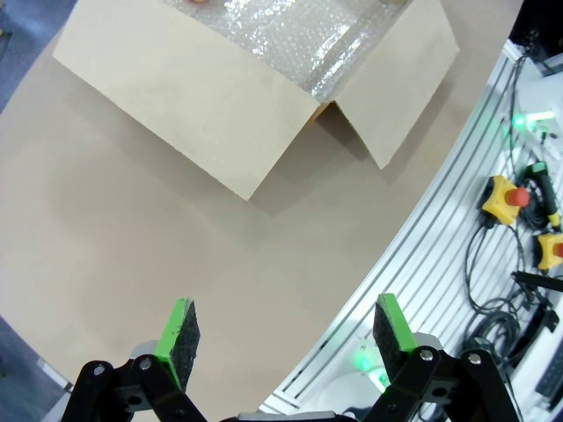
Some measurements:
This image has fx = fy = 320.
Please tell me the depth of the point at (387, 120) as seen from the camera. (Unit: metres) roughly 0.34 m
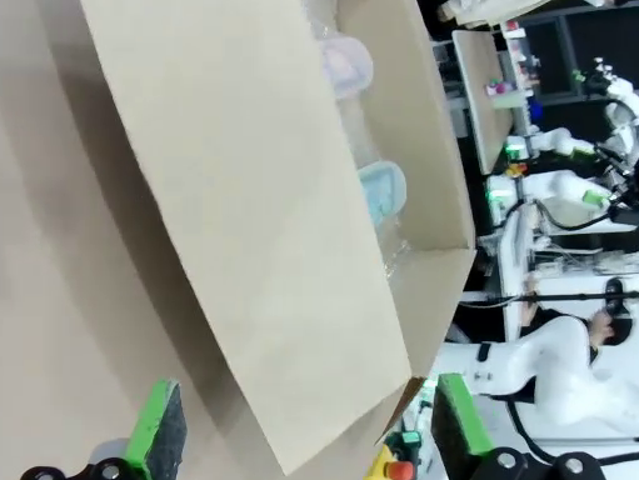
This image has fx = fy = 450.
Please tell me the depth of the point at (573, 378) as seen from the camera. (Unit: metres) roughly 0.77 m
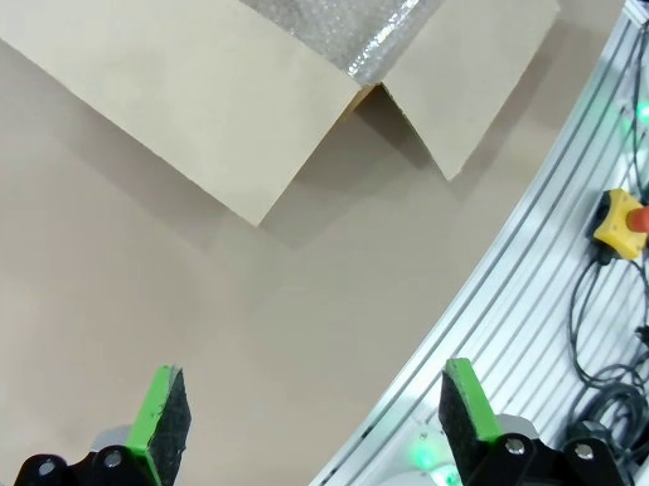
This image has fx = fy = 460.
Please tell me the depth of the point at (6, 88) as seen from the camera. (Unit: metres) roughly 0.35 m
